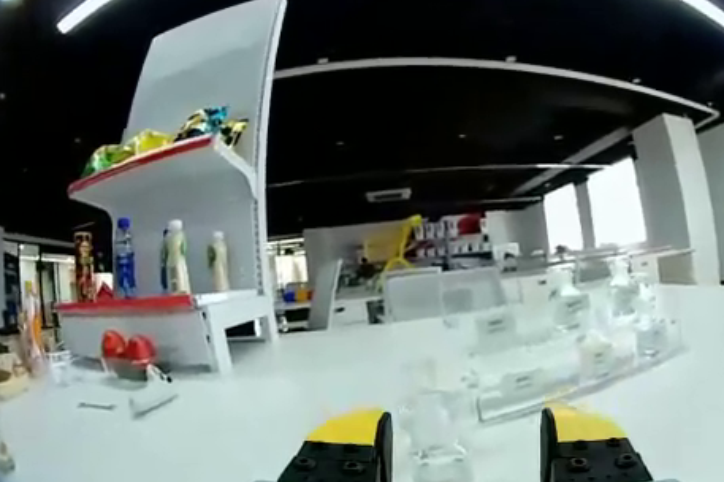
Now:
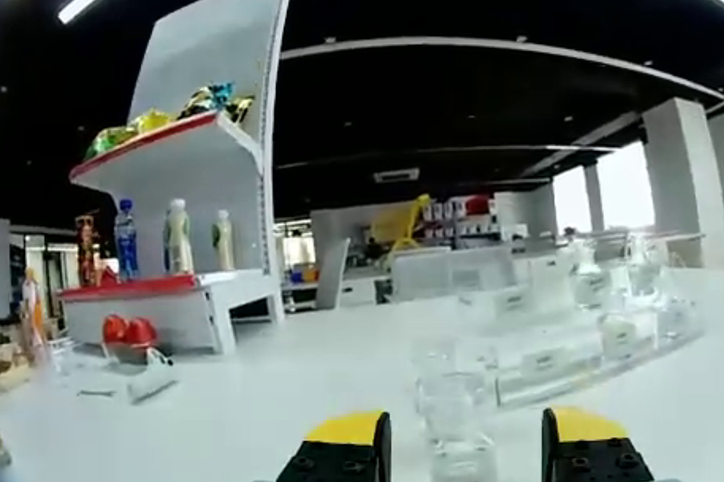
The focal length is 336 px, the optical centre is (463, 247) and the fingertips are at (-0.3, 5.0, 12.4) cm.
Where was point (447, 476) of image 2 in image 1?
out of view
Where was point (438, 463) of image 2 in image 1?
[420, 471]
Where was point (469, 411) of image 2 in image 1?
[447, 427]
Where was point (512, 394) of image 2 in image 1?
[493, 411]
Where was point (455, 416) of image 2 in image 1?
[434, 429]
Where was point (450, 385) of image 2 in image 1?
[430, 402]
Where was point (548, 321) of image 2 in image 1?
[528, 342]
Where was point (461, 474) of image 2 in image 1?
[441, 481]
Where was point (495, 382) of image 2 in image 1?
[476, 401]
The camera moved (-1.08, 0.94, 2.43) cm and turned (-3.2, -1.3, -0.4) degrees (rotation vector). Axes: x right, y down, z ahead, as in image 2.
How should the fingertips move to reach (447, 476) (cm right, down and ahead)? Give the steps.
In image 1: out of view, so can't triangulate
Depth: about 16.2 cm
Right of the camera: about -0.9 cm
Down from the camera: about 13.3 cm
From the fingertips = (right, down, depth) - fingertips = (-0.9, 13.3, 16.2) - (-0.3, 5.0, 12.4) = (-0.6, 8.3, 3.8) cm
Between the fingers? no
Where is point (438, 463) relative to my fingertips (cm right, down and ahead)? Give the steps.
In image 1: (420, 471)
Lens distortion: too large to triangulate
Depth: about 16.7 cm
Right of the camera: about -1.5 cm
Down from the camera: about 12.7 cm
From the fingertips = (right, down, depth) - fingertips = (-1.5, 12.7, 16.7) - (-0.3, 5.0, 12.4) = (-1.2, 7.7, 4.3) cm
Between the fingers? no
